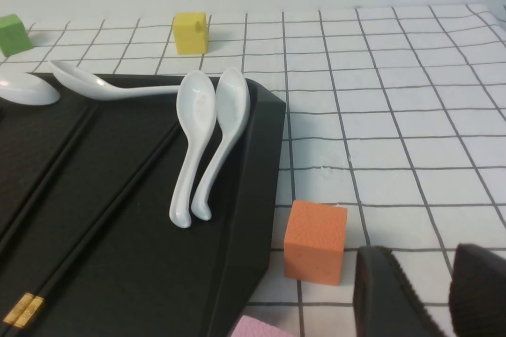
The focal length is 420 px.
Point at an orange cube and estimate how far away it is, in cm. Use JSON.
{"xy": [315, 241], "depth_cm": 26.9}
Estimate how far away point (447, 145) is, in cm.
40.1
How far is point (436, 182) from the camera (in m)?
0.36
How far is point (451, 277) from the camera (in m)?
0.29
